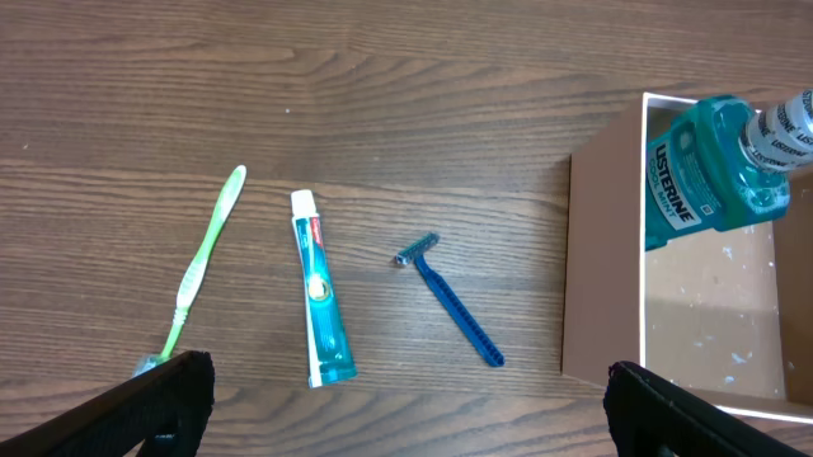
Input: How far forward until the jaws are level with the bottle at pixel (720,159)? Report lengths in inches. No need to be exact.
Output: About 6 in, forward only.
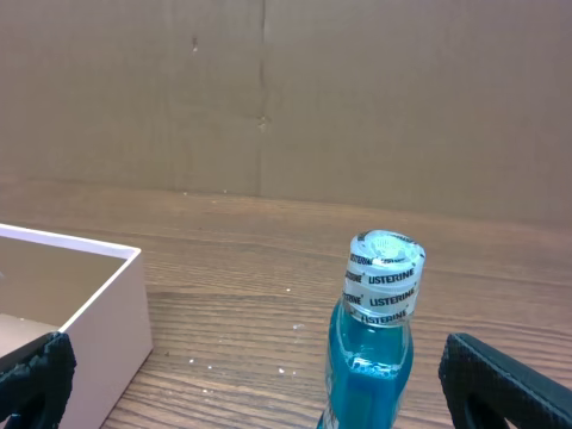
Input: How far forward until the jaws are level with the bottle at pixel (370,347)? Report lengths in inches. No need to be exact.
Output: About 2 in, forward only.
